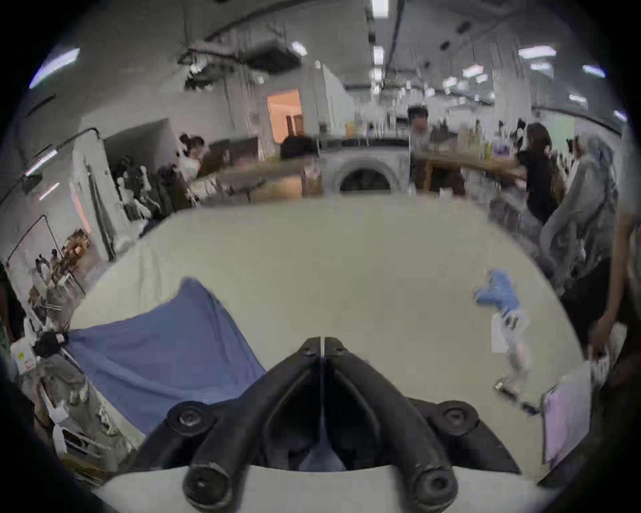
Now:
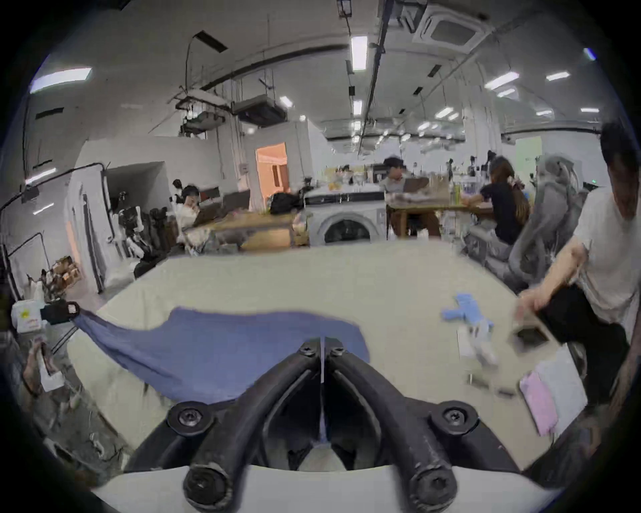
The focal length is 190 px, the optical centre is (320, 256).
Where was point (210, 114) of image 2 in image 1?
[216, 65]
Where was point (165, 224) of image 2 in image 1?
[174, 180]
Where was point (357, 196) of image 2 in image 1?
[377, 142]
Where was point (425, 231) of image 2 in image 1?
[448, 191]
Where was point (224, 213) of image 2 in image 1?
[232, 162]
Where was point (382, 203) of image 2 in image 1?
[405, 150]
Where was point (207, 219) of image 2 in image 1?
[212, 170]
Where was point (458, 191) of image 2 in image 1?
[490, 150]
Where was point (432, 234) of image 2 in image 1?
[457, 194]
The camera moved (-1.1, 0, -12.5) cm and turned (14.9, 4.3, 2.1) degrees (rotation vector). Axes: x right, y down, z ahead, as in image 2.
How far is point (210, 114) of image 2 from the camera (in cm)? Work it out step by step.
Same point in image 1: (216, 65)
Lens distortion: too large to triangulate
Depth ≈ 386.7 cm
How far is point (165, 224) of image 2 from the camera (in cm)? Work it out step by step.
Same point in image 1: (174, 180)
Lens distortion: too large to triangulate
Depth ≈ 371.8 cm
